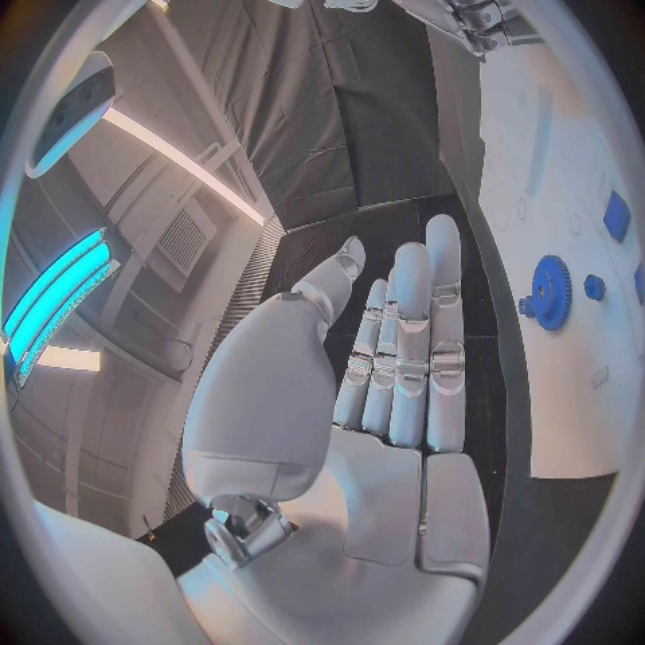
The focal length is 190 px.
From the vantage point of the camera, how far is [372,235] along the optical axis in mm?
990

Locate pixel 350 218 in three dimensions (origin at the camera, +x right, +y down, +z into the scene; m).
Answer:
(0.169, -0.575, 1.147)

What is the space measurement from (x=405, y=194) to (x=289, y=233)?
0.898 metres

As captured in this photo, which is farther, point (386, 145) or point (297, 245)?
point (297, 245)

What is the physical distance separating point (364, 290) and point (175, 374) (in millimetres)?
1469

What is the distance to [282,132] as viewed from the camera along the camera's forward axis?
86.3 cm

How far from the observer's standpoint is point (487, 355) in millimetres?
545

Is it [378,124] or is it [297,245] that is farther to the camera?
[297,245]

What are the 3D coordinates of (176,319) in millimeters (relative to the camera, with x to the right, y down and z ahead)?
(-1321, -35, 1301)

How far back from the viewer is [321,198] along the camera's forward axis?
1.141 m

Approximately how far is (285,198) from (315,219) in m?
0.255

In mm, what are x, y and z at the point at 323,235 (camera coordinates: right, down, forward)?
(-13, -478, 1171)

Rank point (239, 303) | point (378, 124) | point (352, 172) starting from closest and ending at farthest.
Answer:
1. point (378, 124)
2. point (352, 172)
3. point (239, 303)

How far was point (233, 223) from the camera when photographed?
5.771ft

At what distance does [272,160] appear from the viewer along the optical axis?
1.005 m

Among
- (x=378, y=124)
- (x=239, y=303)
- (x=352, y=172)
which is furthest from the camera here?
(x=239, y=303)

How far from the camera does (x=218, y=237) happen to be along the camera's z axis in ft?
5.388

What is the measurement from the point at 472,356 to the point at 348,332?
52.8 centimetres

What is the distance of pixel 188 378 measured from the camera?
1112 millimetres

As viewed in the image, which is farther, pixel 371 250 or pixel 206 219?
pixel 206 219

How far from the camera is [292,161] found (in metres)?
0.994

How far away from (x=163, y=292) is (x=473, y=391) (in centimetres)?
207.7

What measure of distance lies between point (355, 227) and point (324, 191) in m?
0.300
